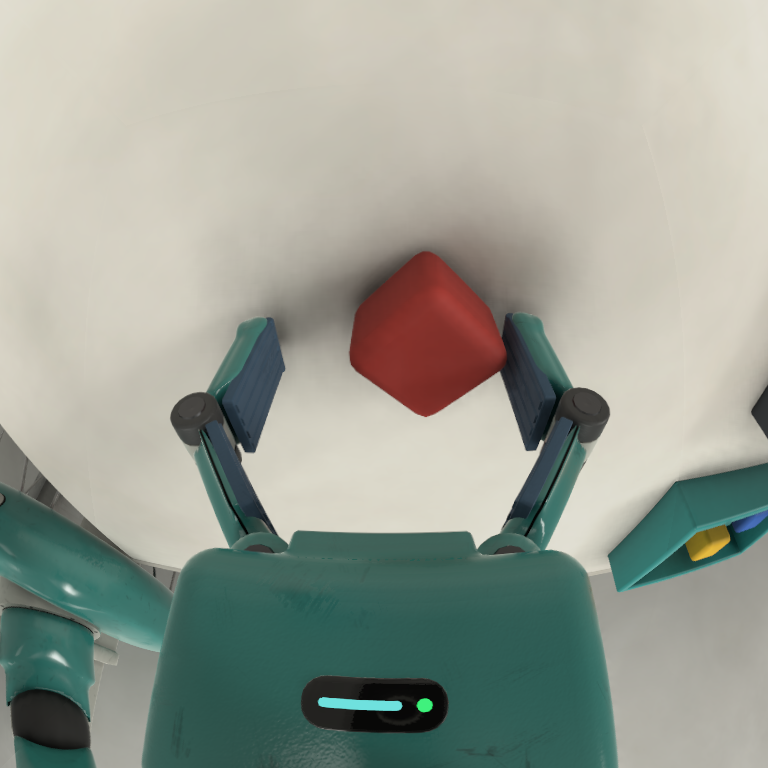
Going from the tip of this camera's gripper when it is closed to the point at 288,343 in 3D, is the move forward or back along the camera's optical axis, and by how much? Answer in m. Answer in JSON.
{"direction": "forward", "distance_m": 0.021}

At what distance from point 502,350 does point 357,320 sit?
5.0cm

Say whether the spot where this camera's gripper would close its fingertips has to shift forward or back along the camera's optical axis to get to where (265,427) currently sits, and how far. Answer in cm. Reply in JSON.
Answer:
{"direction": "forward", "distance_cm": 5.7}

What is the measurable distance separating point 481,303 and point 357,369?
50 mm

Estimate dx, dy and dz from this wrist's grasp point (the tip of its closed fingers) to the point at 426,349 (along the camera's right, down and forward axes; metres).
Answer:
(0.011, 0.002, -0.023)

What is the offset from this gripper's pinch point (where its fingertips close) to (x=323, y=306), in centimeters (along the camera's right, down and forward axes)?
(-2.5, -1.7, 0.8)

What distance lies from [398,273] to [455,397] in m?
0.046

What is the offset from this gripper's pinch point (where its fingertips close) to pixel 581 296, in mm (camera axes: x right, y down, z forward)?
(77, -22, 1)

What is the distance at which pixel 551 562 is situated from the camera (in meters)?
0.052

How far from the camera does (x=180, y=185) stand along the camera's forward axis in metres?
0.109

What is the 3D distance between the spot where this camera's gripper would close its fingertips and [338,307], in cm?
2.7

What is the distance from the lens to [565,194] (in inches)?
4.33

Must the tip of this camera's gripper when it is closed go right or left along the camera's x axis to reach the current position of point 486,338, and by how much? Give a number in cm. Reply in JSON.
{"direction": "right", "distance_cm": 2.9}

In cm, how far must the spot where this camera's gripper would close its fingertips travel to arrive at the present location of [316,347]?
3.7

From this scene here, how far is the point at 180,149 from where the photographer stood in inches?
3.95

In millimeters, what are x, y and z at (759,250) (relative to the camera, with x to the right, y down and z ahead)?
(176, -63, 109)

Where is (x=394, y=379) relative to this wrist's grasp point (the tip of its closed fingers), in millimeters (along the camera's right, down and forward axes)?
(1, 11, -15)

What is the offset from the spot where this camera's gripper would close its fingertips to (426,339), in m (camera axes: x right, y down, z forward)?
(0.010, 0.000, -0.026)

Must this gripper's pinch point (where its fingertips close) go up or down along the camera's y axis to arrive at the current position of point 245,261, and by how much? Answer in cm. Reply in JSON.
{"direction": "up", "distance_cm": 3.3}

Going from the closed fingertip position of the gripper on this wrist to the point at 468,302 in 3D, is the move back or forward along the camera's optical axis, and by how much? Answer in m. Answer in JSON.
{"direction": "back", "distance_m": 0.020}
